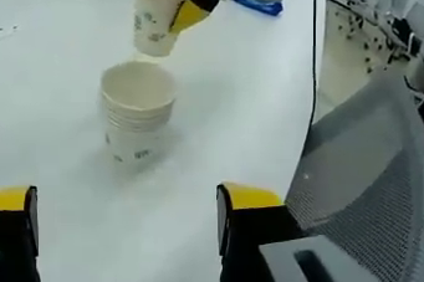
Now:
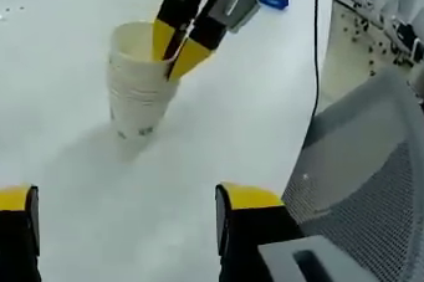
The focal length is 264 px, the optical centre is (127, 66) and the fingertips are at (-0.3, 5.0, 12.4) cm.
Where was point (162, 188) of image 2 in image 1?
[160, 204]
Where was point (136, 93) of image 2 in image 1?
[132, 121]
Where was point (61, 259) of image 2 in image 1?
[63, 271]
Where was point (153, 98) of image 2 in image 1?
[149, 124]
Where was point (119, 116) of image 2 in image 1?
[115, 140]
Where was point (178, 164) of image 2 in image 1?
[176, 180]
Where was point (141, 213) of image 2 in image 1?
[140, 228]
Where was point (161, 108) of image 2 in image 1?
[156, 131]
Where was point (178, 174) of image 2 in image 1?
[176, 190]
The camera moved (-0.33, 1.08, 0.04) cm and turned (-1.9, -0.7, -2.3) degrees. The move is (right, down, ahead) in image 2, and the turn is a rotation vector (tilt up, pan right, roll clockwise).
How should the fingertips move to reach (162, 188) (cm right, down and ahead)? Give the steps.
Same point in image 1: (160, 204)
Lens distortion: too large to triangulate
Depth ≈ 26.2 cm
Right of the camera ≈ 3.8 cm
Down from the camera ≈ 13.1 cm
Offset = (right, down, depth) - fingertips = (3.8, 13.1, 26.2) - (-0.3, 5.0, 12.4) = (4.1, 8.1, 13.8) cm
Is that point where the fingertips would close? no
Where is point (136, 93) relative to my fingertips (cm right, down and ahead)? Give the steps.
Same point in image 1: (132, 121)
Lens distortion: too large to triangulate
Depth ≈ 23.6 cm
Right of the camera = (x - centre x) × depth / focal length = (136 - 127) × 23.6 / 264 = 0.8 cm
Down from the camera = (y - centre y) × depth / focal length = (93 - 66) × 23.6 / 264 = 2.4 cm
Offset = (right, down, depth) - fingertips = (0.8, 2.4, 23.6) - (-0.3, 5.0, 12.4) = (1.1, -2.6, 11.2) cm
Is that point where the fingertips would close? no
